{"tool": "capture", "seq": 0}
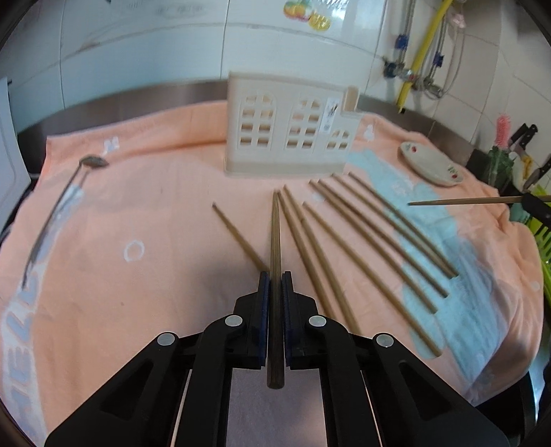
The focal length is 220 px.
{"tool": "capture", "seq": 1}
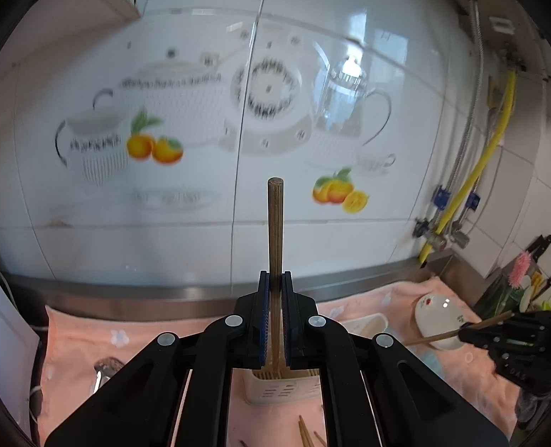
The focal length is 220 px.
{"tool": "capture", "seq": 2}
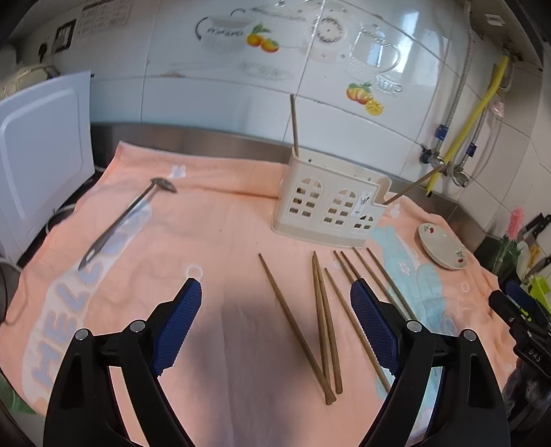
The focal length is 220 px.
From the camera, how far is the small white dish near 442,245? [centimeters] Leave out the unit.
50.3
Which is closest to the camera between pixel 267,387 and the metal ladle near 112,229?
pixel 267,387
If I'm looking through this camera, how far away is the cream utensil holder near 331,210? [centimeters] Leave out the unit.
35.6
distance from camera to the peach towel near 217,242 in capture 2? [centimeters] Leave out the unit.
33.4
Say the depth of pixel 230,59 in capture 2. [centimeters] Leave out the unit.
33.1
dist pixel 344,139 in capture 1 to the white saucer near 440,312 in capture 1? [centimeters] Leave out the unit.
52.0
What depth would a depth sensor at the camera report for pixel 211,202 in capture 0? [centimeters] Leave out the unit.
25.1
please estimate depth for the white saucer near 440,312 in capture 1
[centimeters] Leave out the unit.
42.2
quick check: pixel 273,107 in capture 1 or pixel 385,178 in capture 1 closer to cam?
pixel 273,107 in capture 1
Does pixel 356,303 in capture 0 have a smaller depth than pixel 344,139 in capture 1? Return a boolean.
true
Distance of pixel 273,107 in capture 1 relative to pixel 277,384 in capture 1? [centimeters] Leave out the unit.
29.7
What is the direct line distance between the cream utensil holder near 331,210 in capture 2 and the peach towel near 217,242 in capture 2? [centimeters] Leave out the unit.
19.1
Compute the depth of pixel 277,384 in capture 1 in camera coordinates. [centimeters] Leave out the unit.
19.0
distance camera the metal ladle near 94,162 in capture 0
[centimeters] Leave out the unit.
23.9
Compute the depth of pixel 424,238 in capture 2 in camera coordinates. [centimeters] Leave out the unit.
50.3
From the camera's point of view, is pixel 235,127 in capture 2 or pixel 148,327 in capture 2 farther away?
pixel 235,127 in capture 2
